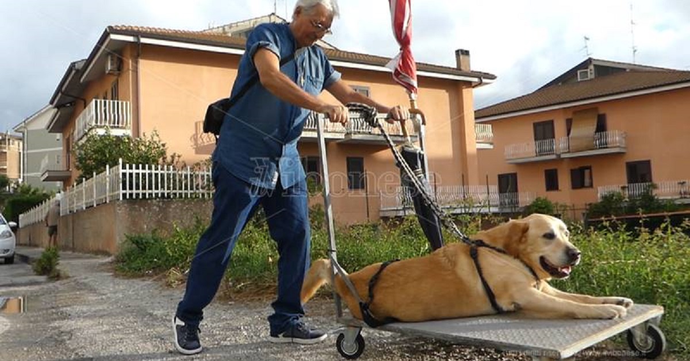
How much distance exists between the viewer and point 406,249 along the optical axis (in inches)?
226

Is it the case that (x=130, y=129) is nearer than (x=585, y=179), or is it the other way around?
(x=130, y=129)

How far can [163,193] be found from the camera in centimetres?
1255

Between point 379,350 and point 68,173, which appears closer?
point 379,350

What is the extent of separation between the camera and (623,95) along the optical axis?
32.1 metres

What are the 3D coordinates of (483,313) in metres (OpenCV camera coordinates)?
(0.66, 0.63, 2.79)

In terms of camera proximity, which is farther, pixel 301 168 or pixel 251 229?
pixel 251 229

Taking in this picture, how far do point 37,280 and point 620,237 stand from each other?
7.87 m

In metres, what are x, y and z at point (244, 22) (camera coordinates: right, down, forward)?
(-5.21, -8.18, 30.20)

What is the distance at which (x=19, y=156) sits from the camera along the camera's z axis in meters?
70.6

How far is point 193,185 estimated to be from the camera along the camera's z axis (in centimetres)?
1293

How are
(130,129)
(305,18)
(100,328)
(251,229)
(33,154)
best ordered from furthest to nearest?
(33,154), (130,129), (251,229), (100,328), (305,18)

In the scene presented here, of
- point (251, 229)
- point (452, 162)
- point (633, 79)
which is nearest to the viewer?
point (251, 229)

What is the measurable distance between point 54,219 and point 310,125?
909cm

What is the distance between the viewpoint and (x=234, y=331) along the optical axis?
4023 mm

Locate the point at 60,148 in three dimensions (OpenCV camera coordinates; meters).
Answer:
(-26.59, -3.03, 54.59)

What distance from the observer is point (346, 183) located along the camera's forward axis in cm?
2405

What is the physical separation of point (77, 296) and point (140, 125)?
14.2m

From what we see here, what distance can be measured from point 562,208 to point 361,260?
74.3ft

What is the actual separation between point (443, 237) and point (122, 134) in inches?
652

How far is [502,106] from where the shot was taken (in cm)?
3838

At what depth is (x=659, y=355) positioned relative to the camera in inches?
113

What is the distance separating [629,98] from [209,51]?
78.4 ft
